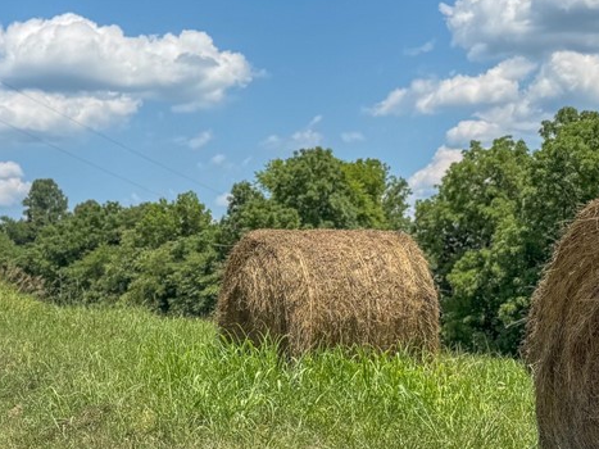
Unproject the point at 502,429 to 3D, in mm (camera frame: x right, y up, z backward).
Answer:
(1748, -1767, -7879)

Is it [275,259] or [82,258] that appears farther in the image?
[82,258]

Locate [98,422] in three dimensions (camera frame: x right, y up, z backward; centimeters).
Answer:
(-176, -174, -807)

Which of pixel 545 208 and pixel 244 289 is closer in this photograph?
pixel 244 289

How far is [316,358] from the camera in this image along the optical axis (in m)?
11.1

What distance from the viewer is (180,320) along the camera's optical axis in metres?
18.2

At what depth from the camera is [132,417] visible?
8.00m

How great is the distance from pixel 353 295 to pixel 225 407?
12.3 feet

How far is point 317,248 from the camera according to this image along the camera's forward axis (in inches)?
476

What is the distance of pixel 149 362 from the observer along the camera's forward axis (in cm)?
1034

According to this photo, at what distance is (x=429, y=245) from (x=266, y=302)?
1764 cm

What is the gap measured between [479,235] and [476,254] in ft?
6.85

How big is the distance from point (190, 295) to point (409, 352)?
26.9 metres

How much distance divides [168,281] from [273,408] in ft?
108

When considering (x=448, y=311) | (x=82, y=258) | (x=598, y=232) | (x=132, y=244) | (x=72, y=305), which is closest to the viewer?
(x=598, y=232)

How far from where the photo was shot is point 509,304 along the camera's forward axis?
860 inches

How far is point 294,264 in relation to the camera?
463 inches

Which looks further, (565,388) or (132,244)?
(132,244)

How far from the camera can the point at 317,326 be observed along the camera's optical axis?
11.4 meters

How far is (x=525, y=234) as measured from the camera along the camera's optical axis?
22.5m

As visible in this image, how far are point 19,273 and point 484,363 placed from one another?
13727 mm

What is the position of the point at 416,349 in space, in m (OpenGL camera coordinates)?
(1.54, -1.65, -12.05)

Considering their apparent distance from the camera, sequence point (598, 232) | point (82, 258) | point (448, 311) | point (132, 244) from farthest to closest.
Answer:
point (82, 258) → point (132, 244) → point (448, 311) → point (598, 232)
